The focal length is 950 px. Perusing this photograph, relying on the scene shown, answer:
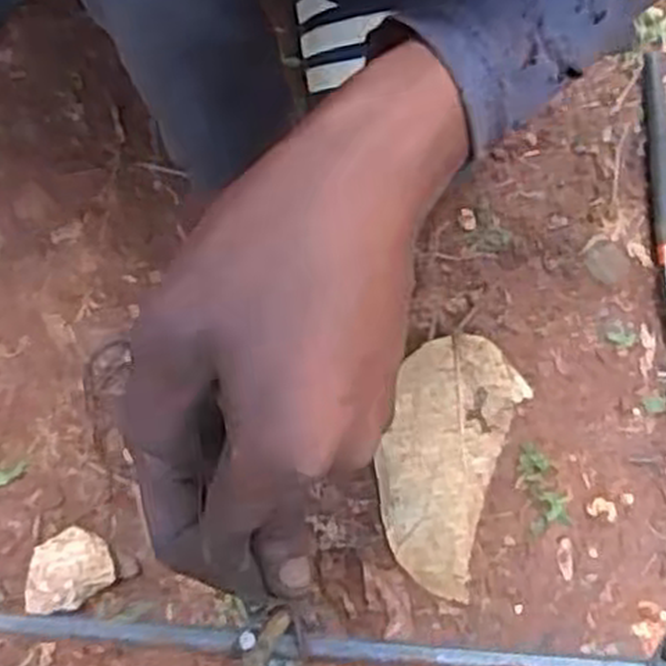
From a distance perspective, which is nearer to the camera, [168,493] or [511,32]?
[511,32]

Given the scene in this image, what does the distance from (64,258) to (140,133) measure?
0.09 metres

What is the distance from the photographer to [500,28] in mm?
271

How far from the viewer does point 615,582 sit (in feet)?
1.80

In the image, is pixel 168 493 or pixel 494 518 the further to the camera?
pixel 494 518

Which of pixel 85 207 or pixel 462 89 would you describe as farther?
pixel 85 207

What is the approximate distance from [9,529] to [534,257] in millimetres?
350

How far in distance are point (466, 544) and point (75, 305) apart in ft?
0.88

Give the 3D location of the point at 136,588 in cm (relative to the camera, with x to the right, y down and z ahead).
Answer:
(-11.1, 14.5, 55.9)

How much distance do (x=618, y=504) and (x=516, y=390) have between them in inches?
3.47

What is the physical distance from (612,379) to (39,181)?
0.37 m

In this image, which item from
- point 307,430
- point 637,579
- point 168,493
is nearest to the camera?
point 307,430

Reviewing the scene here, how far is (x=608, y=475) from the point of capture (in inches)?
21.84

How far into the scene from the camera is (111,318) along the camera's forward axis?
57.8 cm

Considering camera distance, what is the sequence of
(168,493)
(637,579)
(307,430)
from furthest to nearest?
(637,579), (168,493), (307,430)

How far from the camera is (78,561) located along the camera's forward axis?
546 mm

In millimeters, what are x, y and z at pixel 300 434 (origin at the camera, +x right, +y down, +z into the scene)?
(-9, 28, 267)

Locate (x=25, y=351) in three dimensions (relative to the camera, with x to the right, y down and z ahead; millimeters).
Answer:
(-183, 11, 582)

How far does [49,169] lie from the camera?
1.935 feet

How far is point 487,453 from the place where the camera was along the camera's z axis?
0.56 meters

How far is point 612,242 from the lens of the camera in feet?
1.87

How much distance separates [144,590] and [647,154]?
15.52 inches

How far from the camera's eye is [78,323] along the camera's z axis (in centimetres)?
57.6
